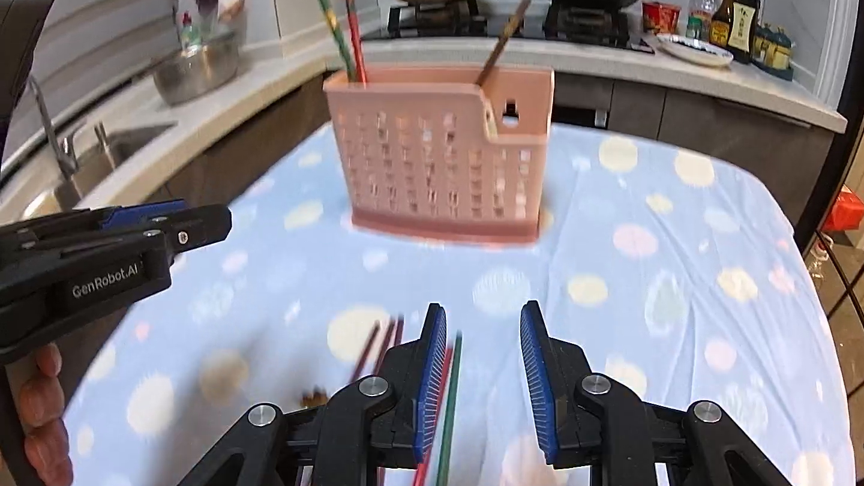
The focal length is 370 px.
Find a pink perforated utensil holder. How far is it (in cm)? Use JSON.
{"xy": [447, 157], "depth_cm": 29.1}
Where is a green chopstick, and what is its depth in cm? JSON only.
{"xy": [444, 451], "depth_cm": 19.4}
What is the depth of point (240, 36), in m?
0.779
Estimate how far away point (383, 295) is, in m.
0.291
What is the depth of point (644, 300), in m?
0.283
